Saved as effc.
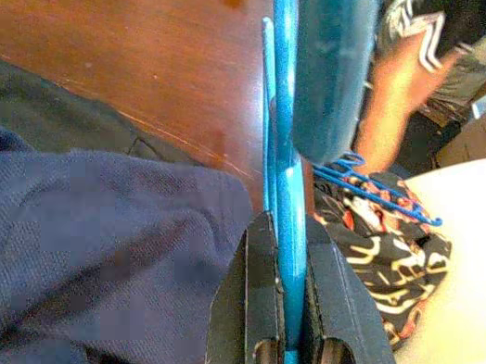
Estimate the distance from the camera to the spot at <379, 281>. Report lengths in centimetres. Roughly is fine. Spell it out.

Forty-three centimetres.

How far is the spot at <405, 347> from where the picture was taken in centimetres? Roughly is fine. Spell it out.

Forty-two centimetres.

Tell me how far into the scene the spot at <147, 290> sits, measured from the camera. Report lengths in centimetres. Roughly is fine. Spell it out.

Sixteen centimetres.

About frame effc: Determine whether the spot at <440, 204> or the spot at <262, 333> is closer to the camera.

The spot at <262, 333>.

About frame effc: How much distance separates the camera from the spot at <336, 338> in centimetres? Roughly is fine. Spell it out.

Six centimetres.

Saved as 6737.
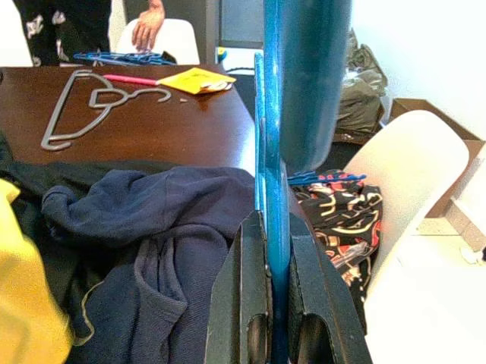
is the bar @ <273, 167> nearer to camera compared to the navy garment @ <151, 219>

Yes.

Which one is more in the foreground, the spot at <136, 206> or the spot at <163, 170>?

The spot at <136, 206>.

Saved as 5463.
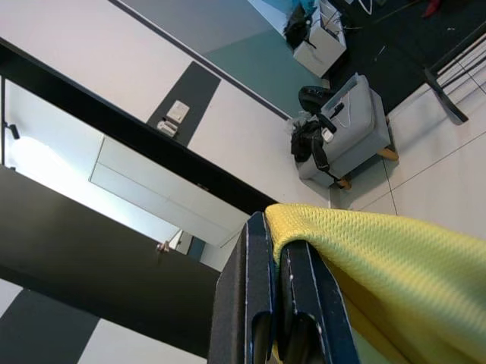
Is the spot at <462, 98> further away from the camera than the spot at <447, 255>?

Yes.

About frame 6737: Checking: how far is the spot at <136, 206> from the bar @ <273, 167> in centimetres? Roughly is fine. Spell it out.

Twenty-one centimetres.

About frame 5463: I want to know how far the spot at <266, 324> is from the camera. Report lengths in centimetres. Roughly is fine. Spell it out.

Seven centimetres.

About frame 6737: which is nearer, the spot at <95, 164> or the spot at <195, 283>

The spot at <195, 283>.

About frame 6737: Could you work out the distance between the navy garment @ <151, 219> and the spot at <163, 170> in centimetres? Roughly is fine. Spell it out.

Fourteen centimetres.

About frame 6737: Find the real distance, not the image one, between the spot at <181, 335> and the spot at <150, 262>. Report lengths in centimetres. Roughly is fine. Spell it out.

Seven centimetres.

